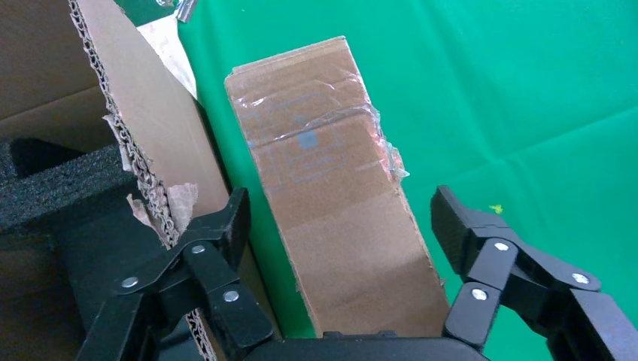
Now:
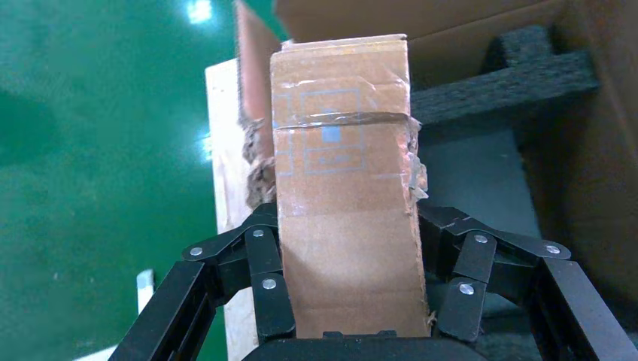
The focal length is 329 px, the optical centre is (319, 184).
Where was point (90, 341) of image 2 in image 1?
out of view
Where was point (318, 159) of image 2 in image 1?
moved
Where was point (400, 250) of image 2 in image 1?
moved
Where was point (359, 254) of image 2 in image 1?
moved
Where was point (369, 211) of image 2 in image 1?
moved
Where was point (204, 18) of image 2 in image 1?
out of view
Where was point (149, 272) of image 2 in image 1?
out of view
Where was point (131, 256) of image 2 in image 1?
out of view
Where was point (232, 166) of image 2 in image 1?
out of view
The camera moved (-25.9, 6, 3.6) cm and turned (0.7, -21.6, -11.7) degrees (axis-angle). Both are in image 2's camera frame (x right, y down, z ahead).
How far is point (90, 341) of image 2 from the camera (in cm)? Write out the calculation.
In image 1: out of view, so can't triangulate
Depth by eye: about 51.1 cm
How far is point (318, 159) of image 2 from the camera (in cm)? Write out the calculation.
In image 1: it moved, so can't triangulate
Depth by eye: about 12.3 cm
